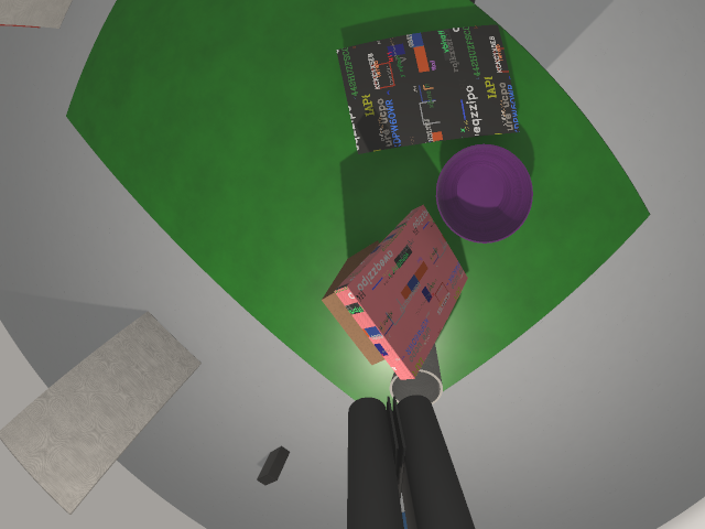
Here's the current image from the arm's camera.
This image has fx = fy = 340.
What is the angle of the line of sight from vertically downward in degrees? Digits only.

24

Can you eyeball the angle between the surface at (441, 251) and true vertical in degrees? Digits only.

26

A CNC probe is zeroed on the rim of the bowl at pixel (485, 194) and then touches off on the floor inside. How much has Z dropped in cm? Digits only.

3.6

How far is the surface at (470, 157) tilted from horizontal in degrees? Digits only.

52

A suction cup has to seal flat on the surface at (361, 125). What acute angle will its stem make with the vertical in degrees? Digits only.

0

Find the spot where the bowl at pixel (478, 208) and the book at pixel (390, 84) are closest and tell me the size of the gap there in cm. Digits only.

1.1

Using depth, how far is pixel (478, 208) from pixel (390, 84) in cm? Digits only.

18.4

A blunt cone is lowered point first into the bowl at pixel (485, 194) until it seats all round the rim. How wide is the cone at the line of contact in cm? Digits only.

11.2

